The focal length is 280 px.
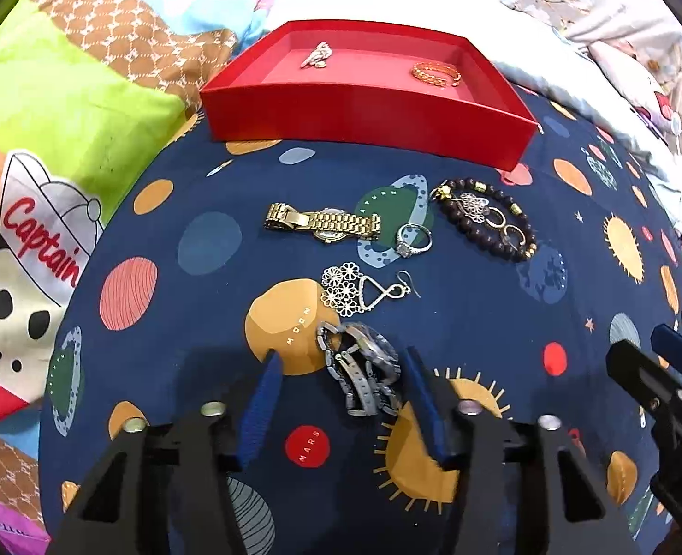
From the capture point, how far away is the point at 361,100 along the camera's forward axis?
155 mm

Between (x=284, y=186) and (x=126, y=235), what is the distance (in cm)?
11.8

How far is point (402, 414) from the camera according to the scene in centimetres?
11.3

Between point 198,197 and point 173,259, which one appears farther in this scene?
point 198,197

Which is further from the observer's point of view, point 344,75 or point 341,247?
point 344,75

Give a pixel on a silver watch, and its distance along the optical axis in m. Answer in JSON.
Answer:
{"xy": [363, 372], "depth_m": 0.116}

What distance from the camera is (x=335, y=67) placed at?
25.9 centimetres

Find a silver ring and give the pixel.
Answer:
[412, 240]

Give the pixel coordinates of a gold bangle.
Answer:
(436, 74)

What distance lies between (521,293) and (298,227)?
0.436ft

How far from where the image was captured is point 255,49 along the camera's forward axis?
0.680 feet

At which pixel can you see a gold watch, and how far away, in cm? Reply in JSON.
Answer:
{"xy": [323, 220], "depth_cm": 15.2}

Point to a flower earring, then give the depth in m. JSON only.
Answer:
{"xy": [360, 291], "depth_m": 0.139}

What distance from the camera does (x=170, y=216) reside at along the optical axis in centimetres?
16.0

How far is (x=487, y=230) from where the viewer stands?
15.6cm

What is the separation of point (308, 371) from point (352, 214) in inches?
3.38

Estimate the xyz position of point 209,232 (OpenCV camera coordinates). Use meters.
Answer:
(-0.078, -0.027, 0.154)

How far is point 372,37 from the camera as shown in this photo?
27.1cm

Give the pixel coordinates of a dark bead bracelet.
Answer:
[487, 225]

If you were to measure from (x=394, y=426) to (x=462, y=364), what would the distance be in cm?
4.4

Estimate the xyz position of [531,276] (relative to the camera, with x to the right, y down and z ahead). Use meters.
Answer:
(0.116, -0.001, 0.145)

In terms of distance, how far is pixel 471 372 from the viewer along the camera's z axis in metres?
0.122

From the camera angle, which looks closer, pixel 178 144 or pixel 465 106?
pixel 465 106
